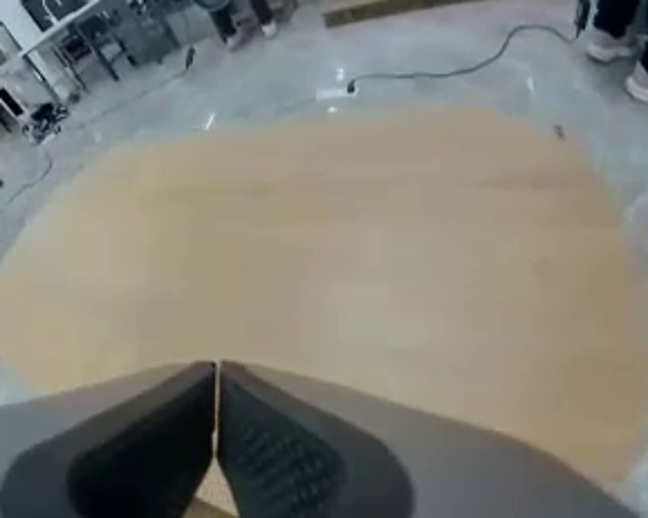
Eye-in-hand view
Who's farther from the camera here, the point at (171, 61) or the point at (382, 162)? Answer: The point at (171, 61).
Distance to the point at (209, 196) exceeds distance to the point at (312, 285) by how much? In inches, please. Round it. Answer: 5 in.
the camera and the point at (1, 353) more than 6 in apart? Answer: Yes.
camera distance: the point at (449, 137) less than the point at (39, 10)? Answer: Yes.
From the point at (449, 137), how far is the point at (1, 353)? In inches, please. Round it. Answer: 29 in.
